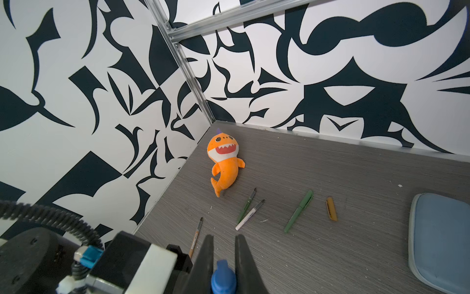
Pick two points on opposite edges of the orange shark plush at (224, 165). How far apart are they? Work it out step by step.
Real size ~ 18.3 cm
Edge pixels: (214, 136), (232, 184)
Apparent size = sqrt((232 - 214)**2 + (184 - 136)**2) = 51 px
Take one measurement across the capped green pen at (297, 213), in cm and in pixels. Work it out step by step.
Real size ~ 13.8 cm
Edge pixels: (285, 232), (312, 190)
Apparent size = sqrt((312 - 285)**2 + (232 - 190)**2) = 50 px
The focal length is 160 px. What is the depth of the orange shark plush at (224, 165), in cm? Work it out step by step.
Distance = focal length * real size / apparent size = 160 * 18.3 / 51 = 57.4 cm
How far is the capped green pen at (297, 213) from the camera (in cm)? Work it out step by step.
Distance = focal length * real size / apparent size = 160 * 13.8 / 50 = 44.2 cm
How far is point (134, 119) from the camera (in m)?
0.622
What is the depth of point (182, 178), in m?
0.712
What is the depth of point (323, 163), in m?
0.530
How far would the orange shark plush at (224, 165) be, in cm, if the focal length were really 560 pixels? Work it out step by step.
Distance = focal length * real size / apparent size = 560 * 18.3 / 51 = 200.9 cm
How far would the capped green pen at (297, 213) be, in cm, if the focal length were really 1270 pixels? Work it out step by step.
Distance = focal length * real size / apparent size = 1270 * 13.8 / 50 = 350.5 cm
